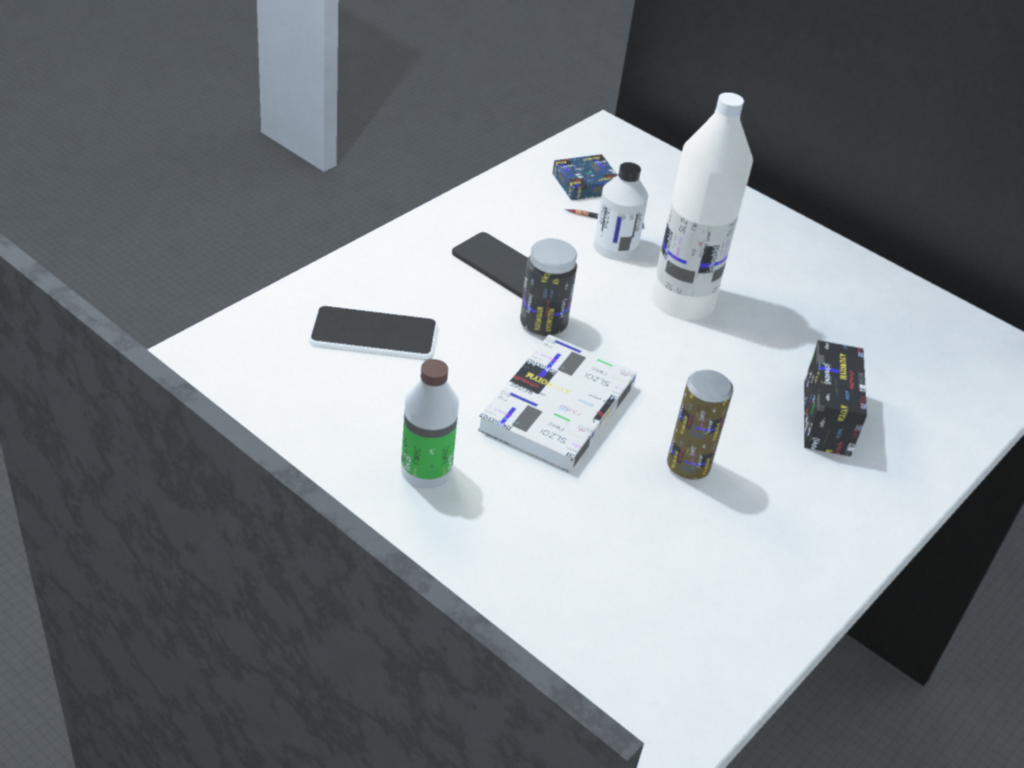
### Determine the distance from the jar @ (x=548, y=287) to point (x=246, y=585). A rough figure will do.
About 0.6 m.

### Determine the distance from point (x=675, y=302) to the book @ (x=557, y=403). A rough figure will do.
About 0.3 m.

### Determine the distance from point (x=632, y=241) to the phone @ (x=494, y=261). A rough figure will do.
About 0.2 m.

